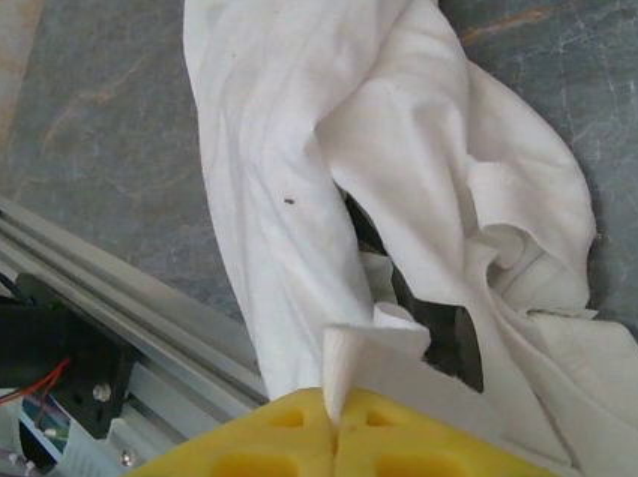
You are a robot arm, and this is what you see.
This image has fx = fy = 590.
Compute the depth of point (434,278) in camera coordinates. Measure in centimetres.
21.0 cm.
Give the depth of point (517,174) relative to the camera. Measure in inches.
8.8 in.
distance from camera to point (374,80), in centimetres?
23.9 cm.
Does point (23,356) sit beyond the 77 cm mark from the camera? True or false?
False.
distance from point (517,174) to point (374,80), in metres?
0.069 m.
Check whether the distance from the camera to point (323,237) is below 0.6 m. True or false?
True.
